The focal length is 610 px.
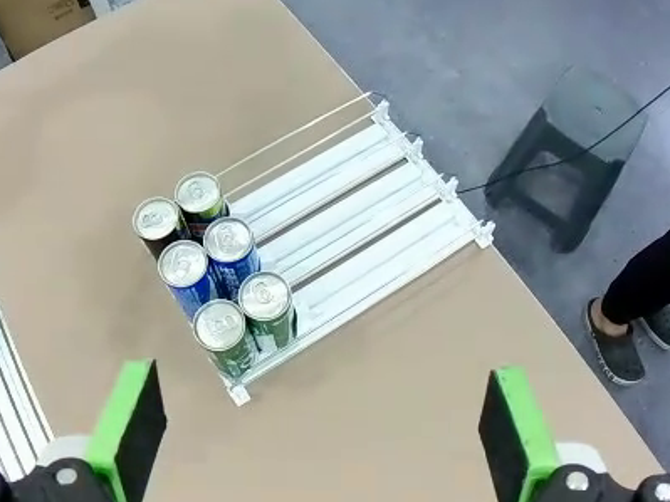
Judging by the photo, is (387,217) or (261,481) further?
(387,217)

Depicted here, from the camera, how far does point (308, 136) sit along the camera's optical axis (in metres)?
0.83

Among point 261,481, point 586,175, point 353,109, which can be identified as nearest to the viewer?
point 261,481

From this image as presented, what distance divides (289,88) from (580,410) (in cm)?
59.9

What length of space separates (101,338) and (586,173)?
1235mm

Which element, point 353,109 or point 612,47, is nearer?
point 353,109

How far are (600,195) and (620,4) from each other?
118.5 cm

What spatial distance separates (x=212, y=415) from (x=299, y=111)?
0.44 m

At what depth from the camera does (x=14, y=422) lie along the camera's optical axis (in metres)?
0.79

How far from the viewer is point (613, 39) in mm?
2085

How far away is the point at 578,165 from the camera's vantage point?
4.789 feet

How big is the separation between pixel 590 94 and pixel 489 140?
0.46 m

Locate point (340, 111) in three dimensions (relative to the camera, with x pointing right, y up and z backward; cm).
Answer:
(0.8, 19.9, -85.1)

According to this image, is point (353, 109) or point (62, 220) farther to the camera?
point (353, 109)

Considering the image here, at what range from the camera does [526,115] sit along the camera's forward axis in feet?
6.33

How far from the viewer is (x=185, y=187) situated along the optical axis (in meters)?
0.66

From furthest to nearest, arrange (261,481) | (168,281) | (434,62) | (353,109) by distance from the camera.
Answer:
(434,62), (353,109), (261,481), (168,281)

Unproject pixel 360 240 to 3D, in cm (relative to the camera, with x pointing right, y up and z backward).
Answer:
(3.2, 1.2, -76.3)

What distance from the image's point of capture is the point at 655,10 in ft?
7.11

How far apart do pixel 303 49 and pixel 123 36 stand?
12.00 inches

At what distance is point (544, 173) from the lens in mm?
1739

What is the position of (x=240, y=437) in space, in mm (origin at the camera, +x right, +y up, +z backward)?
(-106, -215, -669)

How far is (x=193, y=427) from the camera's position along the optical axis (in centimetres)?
67.1
